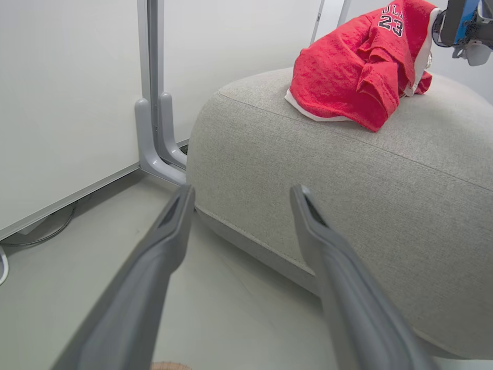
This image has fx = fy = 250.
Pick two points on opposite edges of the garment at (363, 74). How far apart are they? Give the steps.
Physical size: about 21.6 cm
Opposite edges: (302, 113), (430, 32)
Size in pixels = sqrt((430 - 302)^2 + (113 - 32)^2) = 151 px
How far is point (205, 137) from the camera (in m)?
0.43
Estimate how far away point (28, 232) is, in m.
0.51
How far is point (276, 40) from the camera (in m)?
1.06
